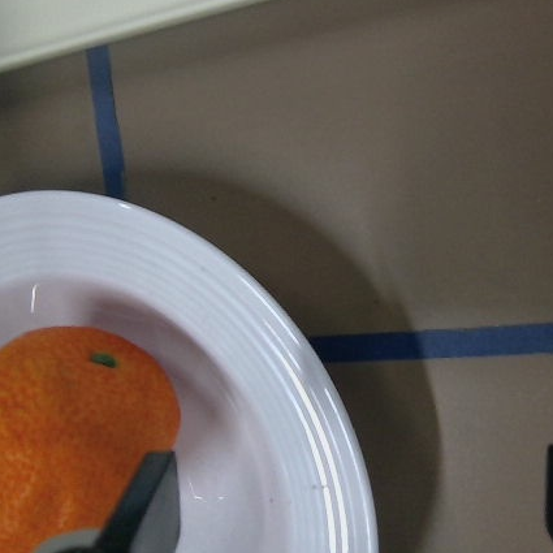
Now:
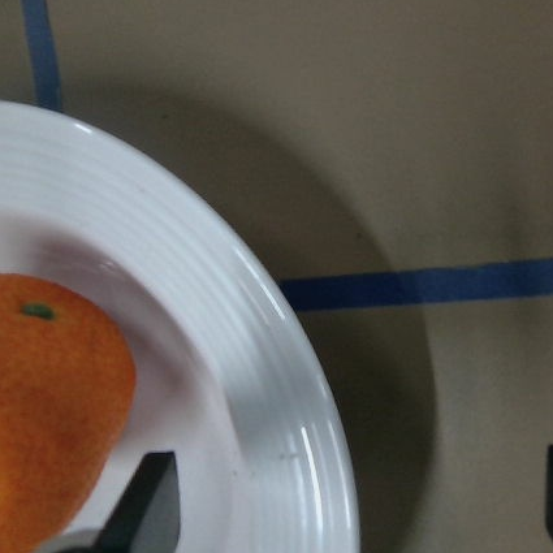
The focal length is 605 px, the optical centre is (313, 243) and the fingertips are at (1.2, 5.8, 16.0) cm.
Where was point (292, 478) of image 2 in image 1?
[322, 506]
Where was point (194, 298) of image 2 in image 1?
[238, 352]
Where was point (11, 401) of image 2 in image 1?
[79, 434]
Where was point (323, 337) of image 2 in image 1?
[345, 384]
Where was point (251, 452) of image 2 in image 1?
[287, 483]
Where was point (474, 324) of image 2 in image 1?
[471, 376]
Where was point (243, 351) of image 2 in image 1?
[280, 397]
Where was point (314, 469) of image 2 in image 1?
[340, 498]
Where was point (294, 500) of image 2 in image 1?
[324, 525]
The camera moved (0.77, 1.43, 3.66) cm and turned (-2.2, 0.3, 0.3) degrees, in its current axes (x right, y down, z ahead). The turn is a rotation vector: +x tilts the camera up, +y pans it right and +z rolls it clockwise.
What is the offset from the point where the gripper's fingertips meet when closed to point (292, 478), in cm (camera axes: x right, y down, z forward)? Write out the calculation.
Match in image 1: (322, 506)
Lens distortion: small
Without the rotation = (322, 506) rotated by (2.2, -0.3, -0.3) degrees = (320, 479)
Parallax in x = 320 - 292 = 28 px
Pixels from centre = 320 - 313 = 7 px
Depth = (focal length * move right - pixels from centre * move ahead) / parallax = (605 * 0.77 - 7 * 3.66) / 28 = (465.85 - 25.62) / 28 = 440.23 / 28 = 15.7 cm
Right of the camera = (x - centre x) * depth / focal length = (292 - 313) * 15.7 / 605 = -0.5 cm
Down from the camera = (y - centre y) * depth / focal length = (478 - 243) * 15.7 / 605 = 6.1 cm
Offset = (right, down, depth) - fingertips = (-0.5, 6.1, 15.7) - (1.2, 5.8, 16.0) = (-1.7, 0.3, -0.3) cm
Between the fingers? yes
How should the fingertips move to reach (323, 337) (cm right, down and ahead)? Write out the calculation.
Match in image 1: (345, 384)
Lens distortion: small
Without the rotation = (345, 384) rotated by (2.2, -0.3, -0.3) degrees = (342, 360)
Parallax in y = 360 - 337 = 23 px
Pixels from centre = 360 - 243 = 117 px
Depth = (focal length * move down - pixels from centre * move ahead) / parallax = (605 * 1.43 - 117 * 3.66) / 23 = (865.15 - 428.22) / 23 = 436.93 / 23 = 19.0 cm
Right of the camera = (x - centre x) * depth / focal length = (323 - 313) * 19.0 / 605 = 0.3 cm
Down from the camera = (y - centre y) * depth / focal length = (337 - 243) * 19.0 / 605 = 3.0 cm
Offset = (right, down, depth) - fingertips = (0.3, 3.0, 19.0) - (1.2, 5.8, 16.0) = (-0.9, -2.8, 3.0) cm
Between the fingers? no
